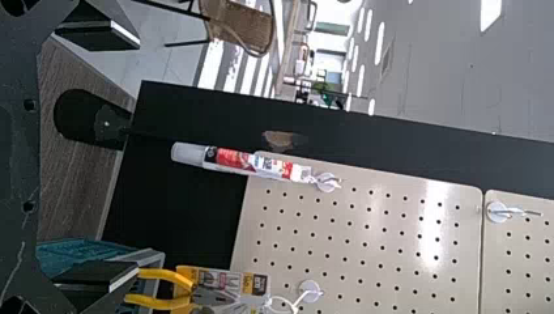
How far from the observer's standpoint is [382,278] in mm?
454

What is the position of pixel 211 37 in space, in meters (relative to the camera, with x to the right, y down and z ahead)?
(-0.373, -0.669, 1.587)

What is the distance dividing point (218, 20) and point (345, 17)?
2774 millimetres

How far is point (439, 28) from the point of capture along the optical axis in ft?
9.014

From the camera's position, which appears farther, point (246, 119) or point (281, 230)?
point (246, 119)

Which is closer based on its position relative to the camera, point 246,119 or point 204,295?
point 204,295

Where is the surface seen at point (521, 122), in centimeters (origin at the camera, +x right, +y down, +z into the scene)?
(212.2, -29.2, 242.8)

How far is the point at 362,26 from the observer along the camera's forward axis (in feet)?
11.235

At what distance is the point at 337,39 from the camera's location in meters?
3.766

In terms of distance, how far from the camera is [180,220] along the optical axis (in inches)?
19.92

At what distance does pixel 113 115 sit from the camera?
0.458 meters

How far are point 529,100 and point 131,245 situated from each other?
126.68 inches

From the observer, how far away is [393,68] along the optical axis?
2.821m

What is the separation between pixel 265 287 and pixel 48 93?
1.260 ft

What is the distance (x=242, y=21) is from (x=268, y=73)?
204.8 cm

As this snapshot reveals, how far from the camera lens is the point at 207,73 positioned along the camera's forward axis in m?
2.143

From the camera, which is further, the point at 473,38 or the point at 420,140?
the point at 473,38
